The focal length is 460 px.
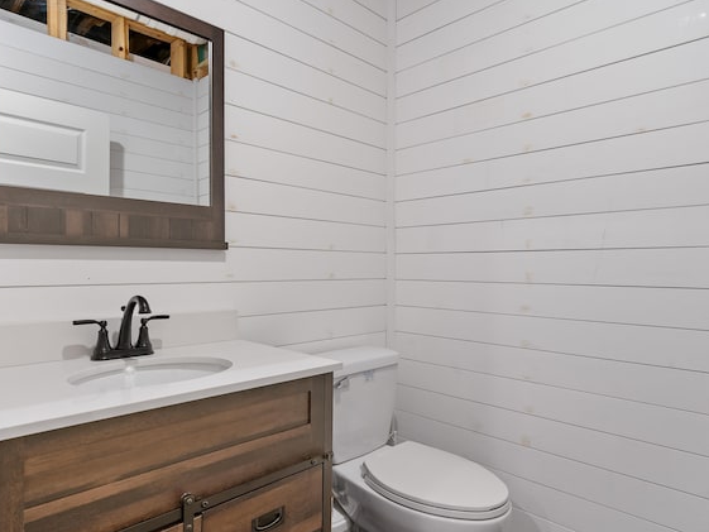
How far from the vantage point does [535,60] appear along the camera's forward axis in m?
1.71

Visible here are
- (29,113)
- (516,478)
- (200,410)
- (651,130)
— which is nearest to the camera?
(200,410)

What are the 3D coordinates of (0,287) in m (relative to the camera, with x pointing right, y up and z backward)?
(-0.89, -0.05, -1.15)

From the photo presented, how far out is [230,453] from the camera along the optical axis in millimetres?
1021

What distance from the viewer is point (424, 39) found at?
2079mm

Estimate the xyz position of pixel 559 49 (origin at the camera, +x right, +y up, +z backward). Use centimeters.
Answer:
(73, 77, -165)

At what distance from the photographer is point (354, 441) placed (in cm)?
171

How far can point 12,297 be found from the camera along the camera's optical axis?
1162 mm

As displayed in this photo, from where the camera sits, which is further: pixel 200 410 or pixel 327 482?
pixel 327 482

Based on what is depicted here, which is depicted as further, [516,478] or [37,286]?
[516,478]

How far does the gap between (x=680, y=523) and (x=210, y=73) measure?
80.6 inches

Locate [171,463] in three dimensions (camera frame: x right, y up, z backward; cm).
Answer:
(-37, -40, -93)

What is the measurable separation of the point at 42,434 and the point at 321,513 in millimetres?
726

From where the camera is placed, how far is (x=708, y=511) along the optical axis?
52.9 inches

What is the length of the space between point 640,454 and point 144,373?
5.03ft

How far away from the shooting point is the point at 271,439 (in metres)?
1.10

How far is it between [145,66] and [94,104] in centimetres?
22

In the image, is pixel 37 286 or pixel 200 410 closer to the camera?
pixel 200 410

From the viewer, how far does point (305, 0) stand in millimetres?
1844

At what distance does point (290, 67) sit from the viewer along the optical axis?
1.78 metres

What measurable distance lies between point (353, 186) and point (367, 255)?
320mm

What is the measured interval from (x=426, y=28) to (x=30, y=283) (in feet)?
6.03

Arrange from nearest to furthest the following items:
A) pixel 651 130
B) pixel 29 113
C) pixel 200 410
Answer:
pixel 200 410 → pixel 29 113 → pixel 651 130
